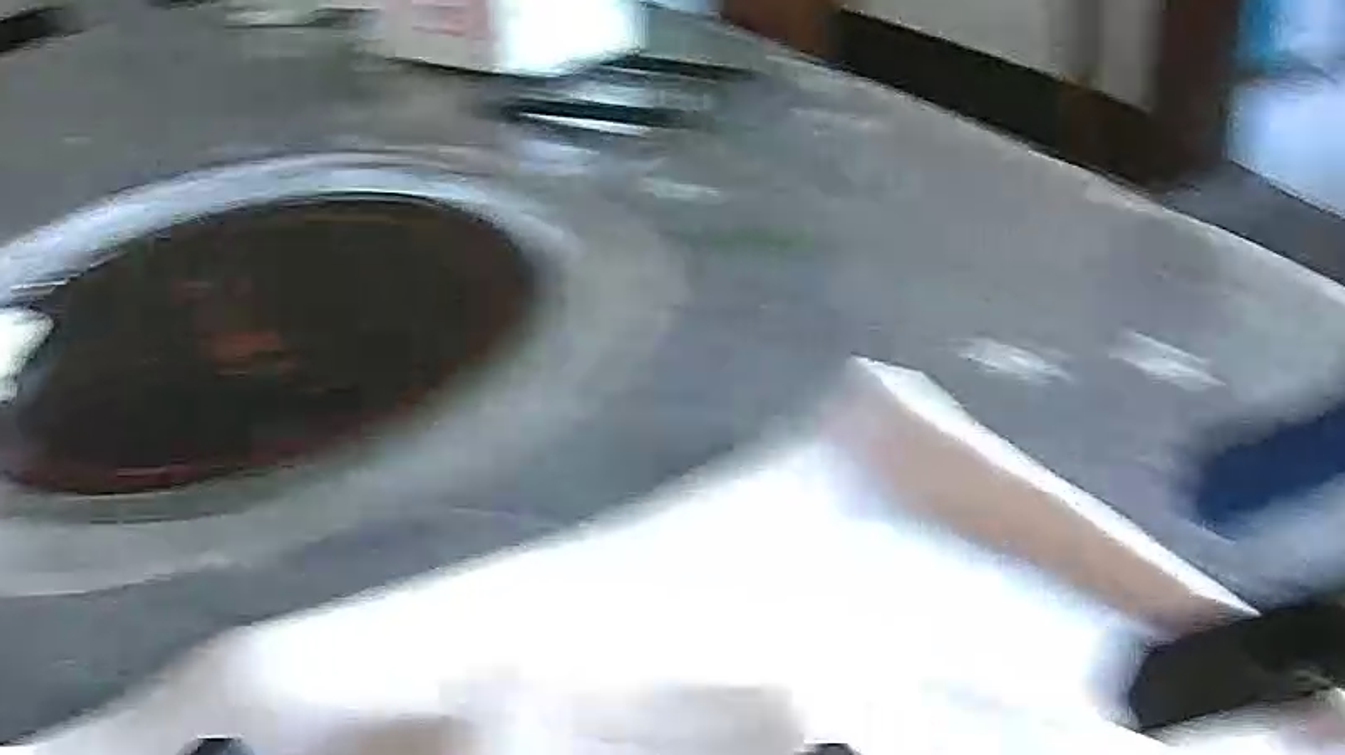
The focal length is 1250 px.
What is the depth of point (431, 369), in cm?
39.5
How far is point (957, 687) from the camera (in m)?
0.246
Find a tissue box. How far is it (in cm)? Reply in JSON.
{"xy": [541, 15], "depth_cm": 62.4}
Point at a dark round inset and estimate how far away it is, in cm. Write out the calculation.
Location: (272, 333)
Endpoints: (15, 398), (534, 268)
Size in pixels = √((534 − 15)² + (398 − 268)²) = 535 px
True size ≈ 19.2 cm
Depth = focal length × true size ÷ size in pixels = 1250 × 19.2 ÷ 535 = 44.9 cm
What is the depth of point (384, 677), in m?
0.256
